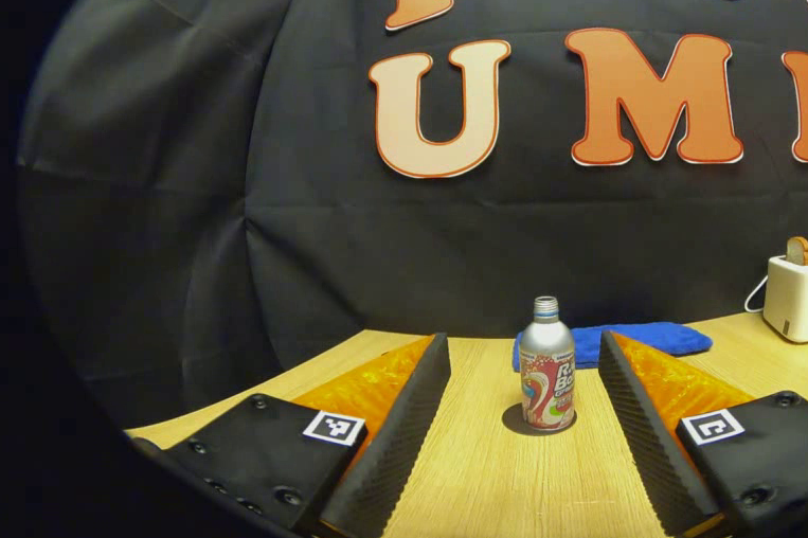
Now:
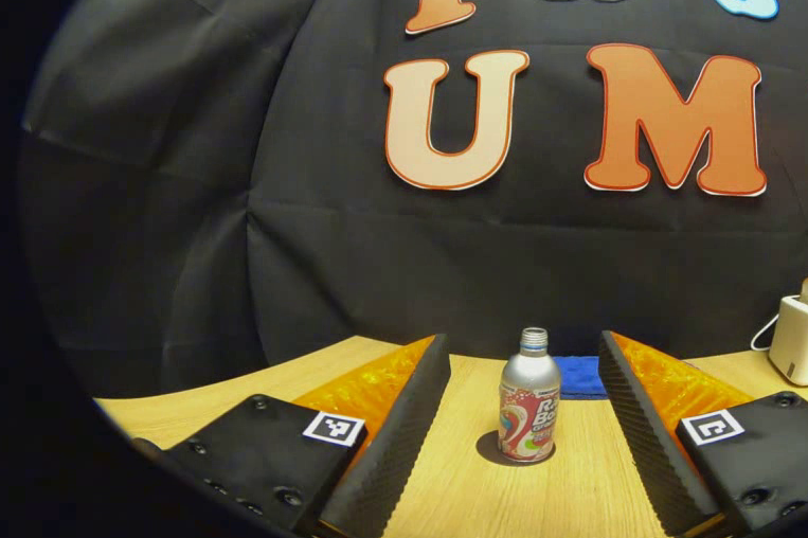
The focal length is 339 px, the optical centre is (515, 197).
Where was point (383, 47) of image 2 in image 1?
[365, 44]
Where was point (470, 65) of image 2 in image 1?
[453, 56]
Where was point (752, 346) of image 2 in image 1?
[746, 308]
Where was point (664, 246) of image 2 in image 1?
[652, 216]
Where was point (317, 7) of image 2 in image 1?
[293, 11]
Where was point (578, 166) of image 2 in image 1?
[565, 145]
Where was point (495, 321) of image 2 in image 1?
[499, 303]
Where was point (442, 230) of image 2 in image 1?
[440, 217]
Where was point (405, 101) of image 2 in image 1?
[391, 95]
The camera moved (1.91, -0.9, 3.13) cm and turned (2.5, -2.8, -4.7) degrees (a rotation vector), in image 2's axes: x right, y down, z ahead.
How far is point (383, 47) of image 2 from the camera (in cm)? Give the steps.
Match in image 1: (365, 44)
Lens distortion: too large to triangulate
Depth ≈ 72.2 cm
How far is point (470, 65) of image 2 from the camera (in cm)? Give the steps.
Match in image 1: (453, 56)
Lens distortion: too large to triangulate
Depth ≈ 65.6 cm
